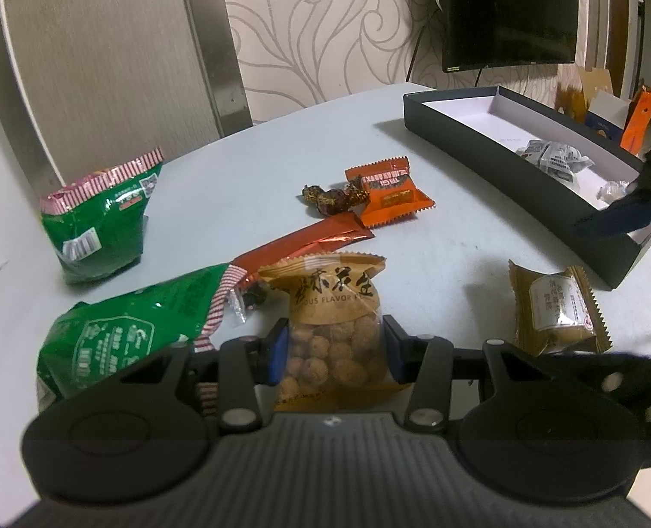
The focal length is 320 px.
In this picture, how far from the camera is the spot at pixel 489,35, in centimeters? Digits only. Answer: 55.2
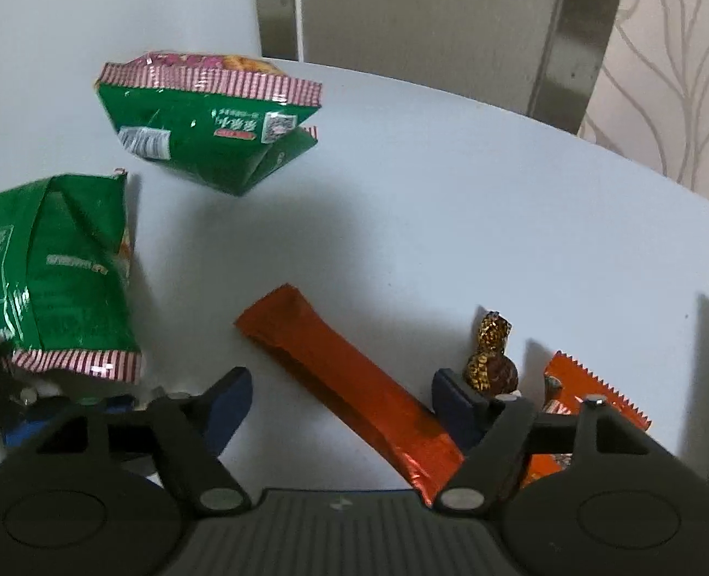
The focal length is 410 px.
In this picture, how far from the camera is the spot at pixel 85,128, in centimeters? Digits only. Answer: 29.1
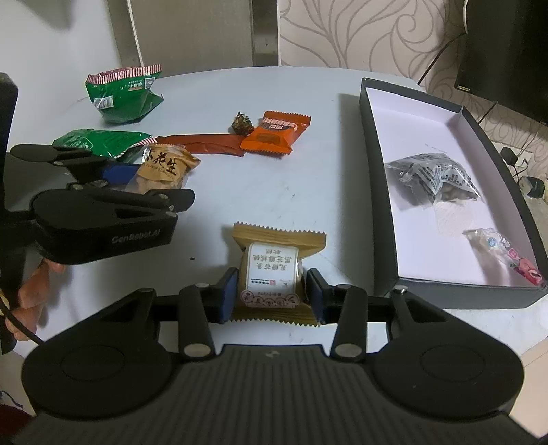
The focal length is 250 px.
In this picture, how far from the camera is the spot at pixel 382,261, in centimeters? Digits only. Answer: 15.8
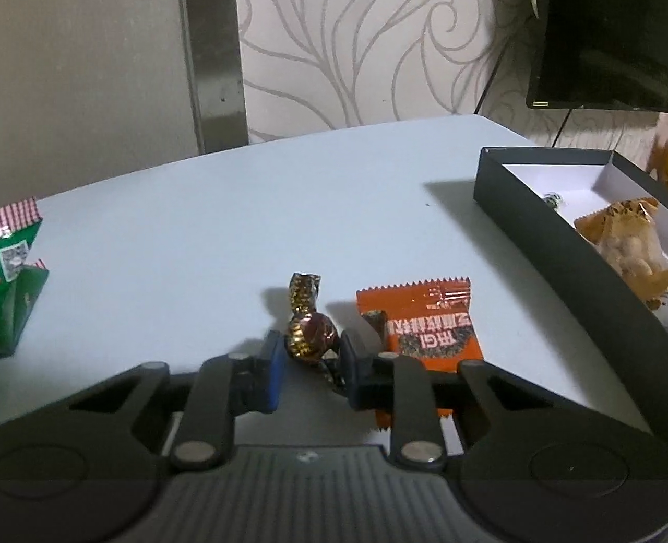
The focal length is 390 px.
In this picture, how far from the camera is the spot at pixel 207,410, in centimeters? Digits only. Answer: 7.5
